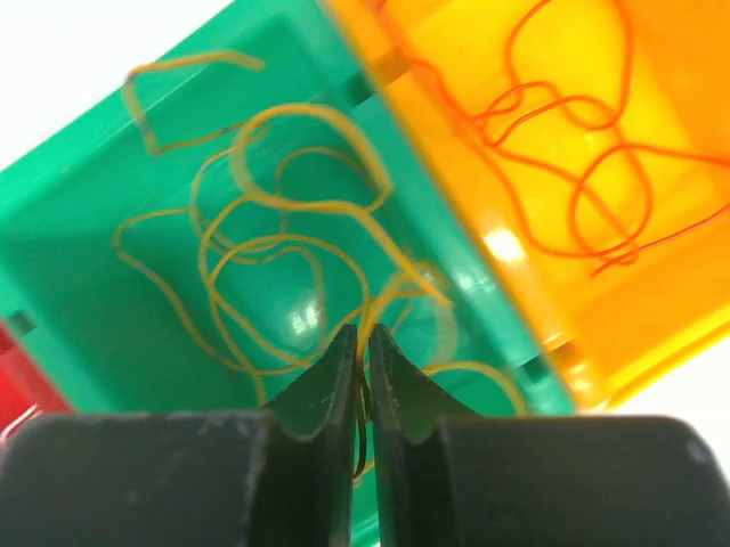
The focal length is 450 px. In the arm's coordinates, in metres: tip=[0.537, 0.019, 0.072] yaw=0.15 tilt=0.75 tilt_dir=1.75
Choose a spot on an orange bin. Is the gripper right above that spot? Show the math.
Orange bin: pixel (593, 148)
Where the gripper would land: (366, 308)
Error right in the image ≈ 0.093 m
Error up in the image ≈ 0.066 m
Image right, in the arm's axes = (cos(yaw), sin(yaw)) = (cos(0.15), sin(0.15)) = (0.989, 0.149)
Image up, in the arm's axes = (-sin(yaw), cos(yaw)) = (-0.149, 0.989)
Move = error right · image right + error up · image up = 0.093 · (0.989, 0.149) + 0.066 · (-0.149, 0.989) = (0.082, 0.079) m
New position = tip + move = (0.537, 0.019) + (0.082, 0.079) = (0.619, 0.098) m
Length of the move = √(0.082² + 0.079²) = 0.114 m
Lined up (within 0.02 m)? 0.114 ≥ 0.02, so no
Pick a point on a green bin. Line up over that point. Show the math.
Green bin: pixel (80, 285)
Where the gripper would land: (366, 308)
Error right in the image ≈ -0.088 m
Error up in the image ≈ 0.017 m
Image right, in the arm's axes = (cos(yaw), sin(yaw)) = (cos(0.15), sin(0.15)) = (0.989, 0.149)
Image up, in the arm's axes = (-sin(yaw), cos(yaw)) = (-0.149, 0.989)
Move = error right · image right + error up · image up = -0.088 · (0.989, 0.149) + 0.017 · (-0.149, 0.989) = (-0.090, 0.004) m
New position = tip + move = (0.537, 0.019) + (-0.090, 0.004) = (0.447, 0.023) m
Length of the move = √((-0.090)² + 0.004²) = 0.090 m
Lined up before the move (within 0.02 m)? 0.090 ≥ 0.02, so no
